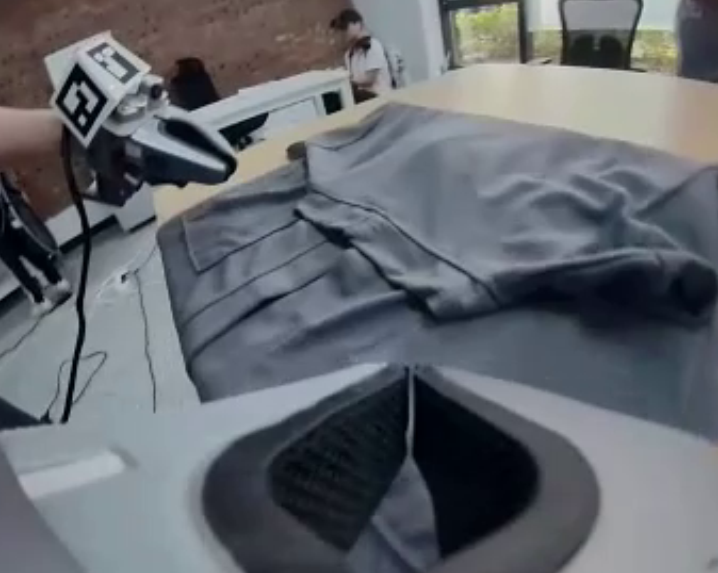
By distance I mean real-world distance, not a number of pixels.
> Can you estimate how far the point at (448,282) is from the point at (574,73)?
75.5 cm
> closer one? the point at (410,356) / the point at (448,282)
the point at (410,356)
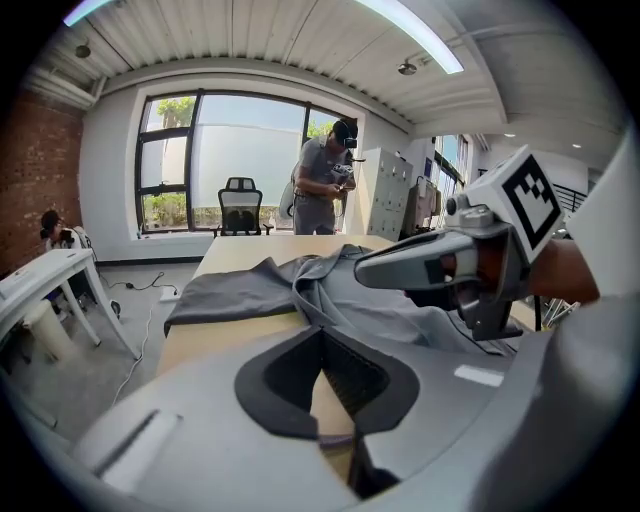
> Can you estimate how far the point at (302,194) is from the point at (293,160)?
142.1 cm
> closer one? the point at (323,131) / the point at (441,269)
the point at (441,269)
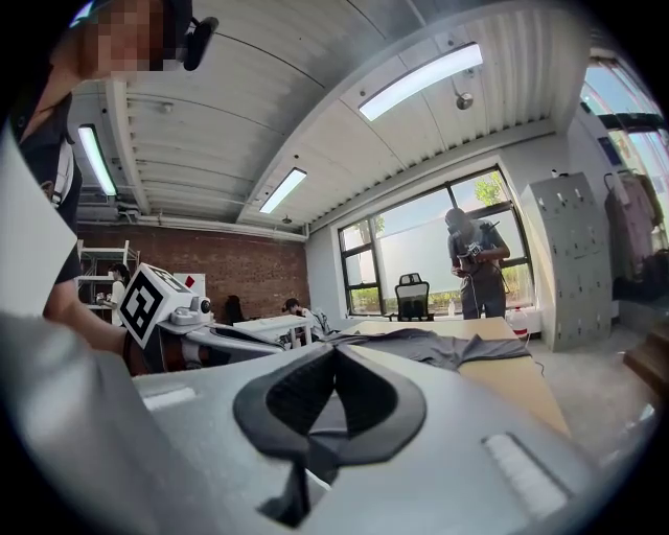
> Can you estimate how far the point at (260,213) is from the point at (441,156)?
361.5 cm
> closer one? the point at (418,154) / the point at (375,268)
the point at (418,154)
